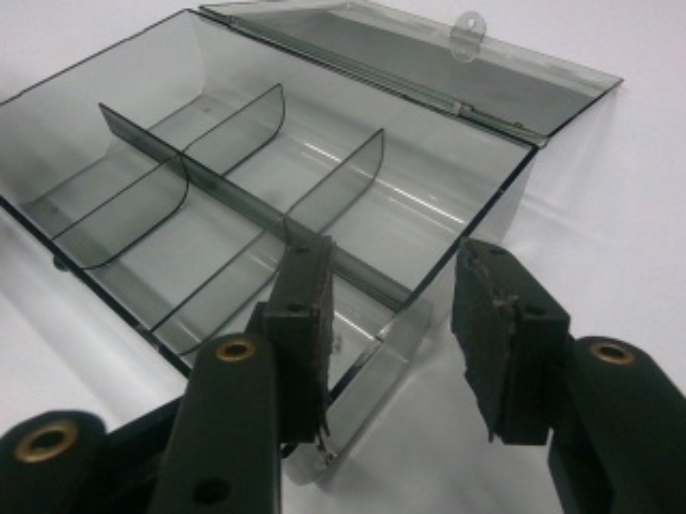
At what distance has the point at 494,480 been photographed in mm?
132

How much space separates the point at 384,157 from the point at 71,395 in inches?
5.83

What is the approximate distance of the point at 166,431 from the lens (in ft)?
0.22

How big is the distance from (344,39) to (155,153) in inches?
5.75

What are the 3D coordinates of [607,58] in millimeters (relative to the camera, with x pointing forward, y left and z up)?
(259, -149, 112)

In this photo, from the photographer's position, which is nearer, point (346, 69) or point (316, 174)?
point (346, 69)

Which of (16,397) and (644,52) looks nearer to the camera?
(16,397)

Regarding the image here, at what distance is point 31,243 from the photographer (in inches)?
7.86

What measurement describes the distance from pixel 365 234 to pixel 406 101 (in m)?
0.05

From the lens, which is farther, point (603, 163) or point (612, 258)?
point (603, 163)

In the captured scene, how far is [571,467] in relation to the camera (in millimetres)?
63

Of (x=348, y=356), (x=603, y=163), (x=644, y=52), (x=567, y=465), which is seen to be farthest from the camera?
(x=644, y=52)

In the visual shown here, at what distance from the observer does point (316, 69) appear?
194 millimetres

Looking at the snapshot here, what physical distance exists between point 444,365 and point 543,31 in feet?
0.76

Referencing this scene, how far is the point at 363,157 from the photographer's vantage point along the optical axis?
186 mm

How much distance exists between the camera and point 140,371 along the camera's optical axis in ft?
0.53

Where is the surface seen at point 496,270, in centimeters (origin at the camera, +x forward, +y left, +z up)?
(8.5, -2.8, -0.3)

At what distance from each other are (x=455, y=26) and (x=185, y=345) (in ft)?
0.81

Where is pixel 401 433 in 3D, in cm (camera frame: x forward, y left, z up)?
(14.1, -1.8, -5.4)

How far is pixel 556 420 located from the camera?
0.07 metres

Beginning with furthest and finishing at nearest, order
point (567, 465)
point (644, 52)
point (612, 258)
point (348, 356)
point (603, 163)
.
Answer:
point (644, 52) → point (603, 163) → point (612, 258) → point (348, 356) → point (567, 465)

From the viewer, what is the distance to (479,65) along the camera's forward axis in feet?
0.85

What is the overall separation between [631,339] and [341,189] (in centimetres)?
11.6
